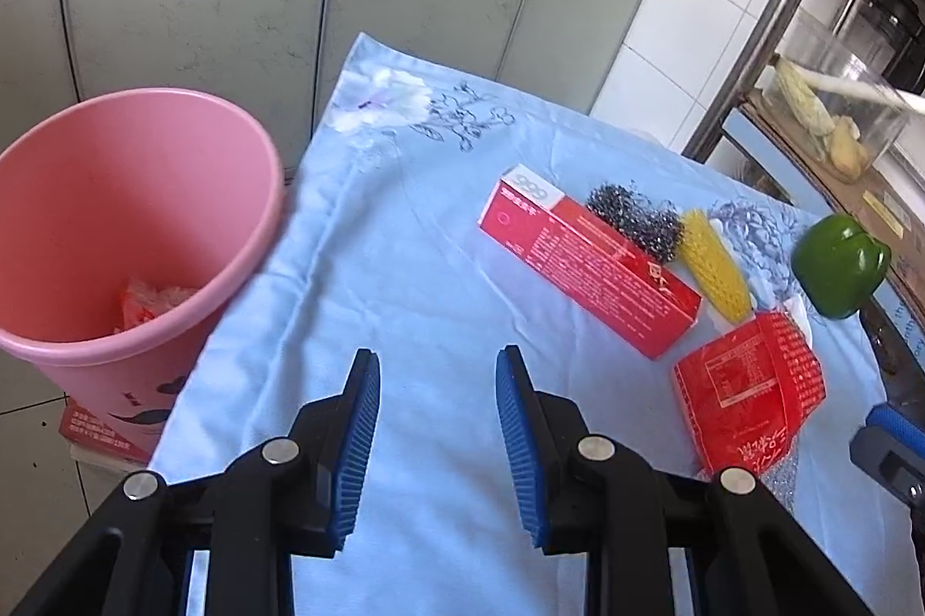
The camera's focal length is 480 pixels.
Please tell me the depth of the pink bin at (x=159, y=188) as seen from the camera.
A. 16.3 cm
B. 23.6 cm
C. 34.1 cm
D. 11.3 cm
C. 34.1 cm
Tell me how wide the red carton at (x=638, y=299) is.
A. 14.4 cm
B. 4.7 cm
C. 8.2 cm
B. 4.7 cm
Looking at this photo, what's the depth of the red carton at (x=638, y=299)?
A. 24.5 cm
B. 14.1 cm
A. 24.5 cm
